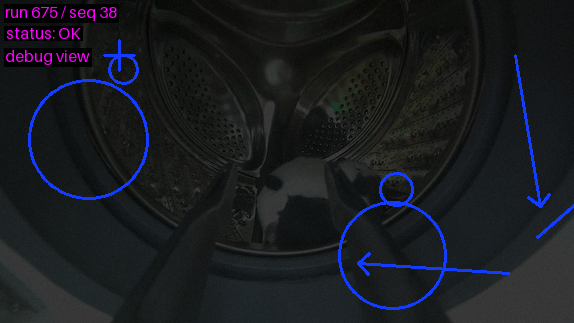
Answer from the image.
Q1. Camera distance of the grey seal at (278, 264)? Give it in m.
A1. approx. 0.230 m

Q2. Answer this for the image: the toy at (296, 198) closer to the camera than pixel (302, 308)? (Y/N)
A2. N

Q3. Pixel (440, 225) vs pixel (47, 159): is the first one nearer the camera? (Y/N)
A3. N

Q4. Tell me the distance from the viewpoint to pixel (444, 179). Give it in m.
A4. approx. 0.177 m

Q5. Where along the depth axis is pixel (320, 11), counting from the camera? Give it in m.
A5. approx. 0.394 m

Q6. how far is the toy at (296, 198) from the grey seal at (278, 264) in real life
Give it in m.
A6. approx. 0.086 m

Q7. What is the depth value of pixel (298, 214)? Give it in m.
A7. approx. 0.282 m

